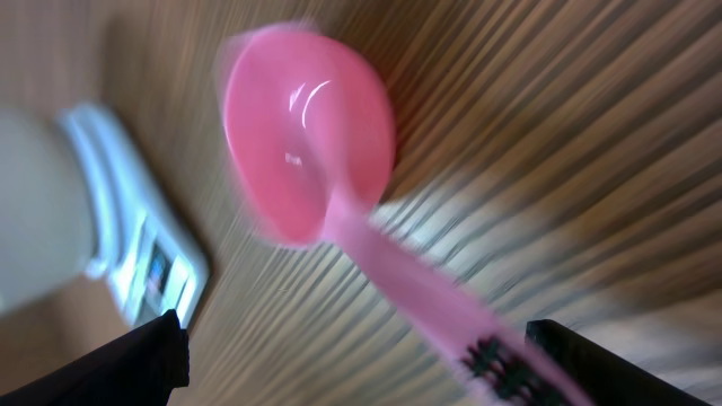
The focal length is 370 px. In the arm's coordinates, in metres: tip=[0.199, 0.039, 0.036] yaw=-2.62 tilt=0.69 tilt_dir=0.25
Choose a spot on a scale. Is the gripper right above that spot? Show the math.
Scale: pixel (149, 261)
Going straight down, the gripper lands at: (444, 270)
Gap right in the picture ≈ -0.226 m
Gap up in the picture ≈ -0.054 m, after correcting for the viewing angle (in raw pixels, the point is above the landing spot)
Picture right, in the arm's axes = (cos(yaw), sin(yaw)) = (cos(-2.62), sin(-2.62)) = (-0.867, -0.498)
Picture up, in the arm's axes = (-sin(yaw), cos(yaw)) = (0.498, -0.867)
Move = gap right · picture right + gap up · picture up = -0.226 · (-0.867, -0.498) + (-0.054) · (0.498, -0.867) = (0.169, 0.159) m
Target = tip + move = (0.199, 0.039) + (0.169, 0.159) = (0.368, 0.198) m
Distance to move = √(0.169² + 0.159²) = 0.232 m
Lined up (within 0.02 m)? 0.232 ≥ 0.02, so no
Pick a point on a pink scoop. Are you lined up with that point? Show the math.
Pink scoop: pixel (305, 100)
Going straight down, the gripper lands at: (444, 270)
Gap right in the picture ≈ -0.046 m
Gap up in the picture ≈ 0.060 m
Picture right, in the arm's axes = (cos(yaw), sin(yaw)) = (cos(-2.62), sin(-2.62)) = (-0.867, -0.498)
Picture up, in the arm's axes = (-sin(yaw), cos(yaw)) = (0.498, -0.867)
Move = gap right · picture right + gap up · picture up = -0.046 · (-0.867, -0.498) + 0.060 · (0.498, -0.867) = (0.070, -0.029) m
Target = tip + move = (0.199, 0.039) + (0.070, -0.029) = (0.269, 0.010) m
Distance to move = √(0.070² + (-0.029)²) = 0.076 m
Lined up (within 0.02 m)? 0.076 ≥ 0.02, so no
